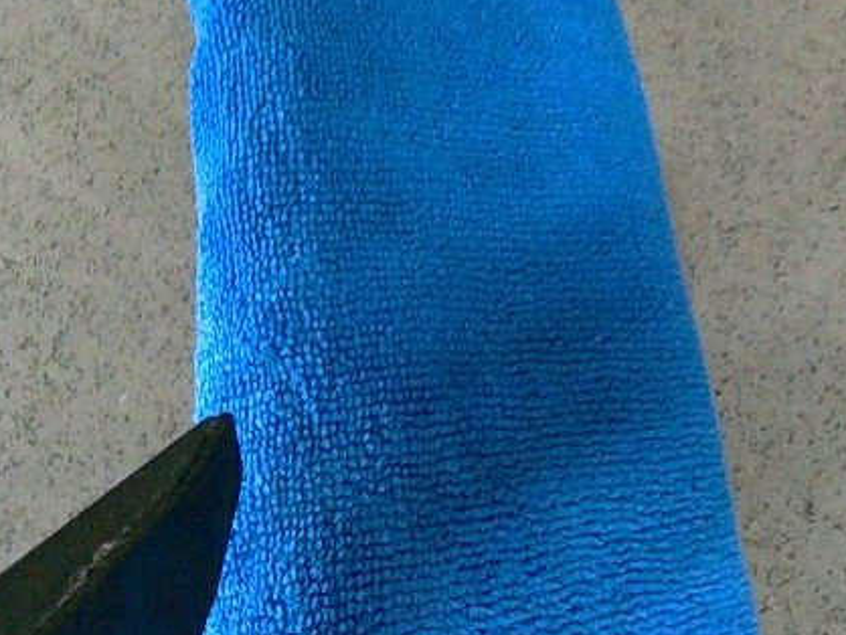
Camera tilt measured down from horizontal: 70°
